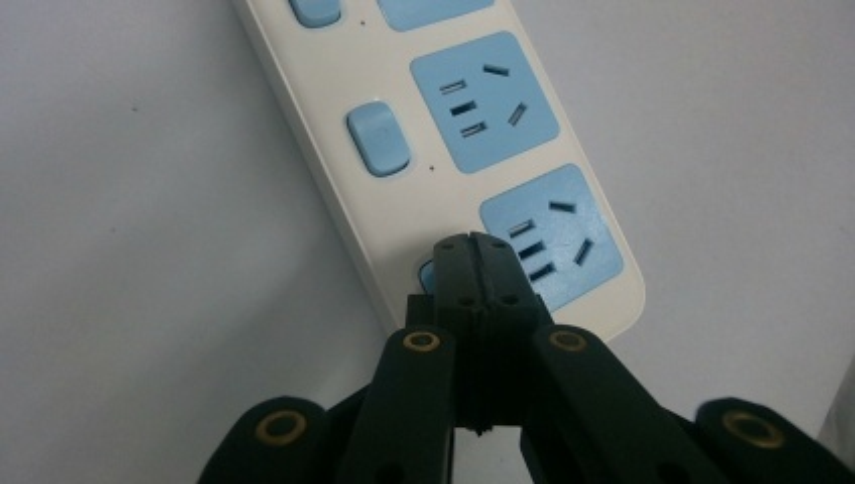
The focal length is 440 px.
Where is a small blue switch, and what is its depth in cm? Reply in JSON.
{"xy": [372, 126], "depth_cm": 11.3}
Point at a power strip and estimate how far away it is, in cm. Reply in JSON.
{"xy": [428, 122], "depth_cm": 11.7}
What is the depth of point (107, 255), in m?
0.117
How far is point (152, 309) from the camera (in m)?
0.118
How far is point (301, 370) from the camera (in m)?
0.126
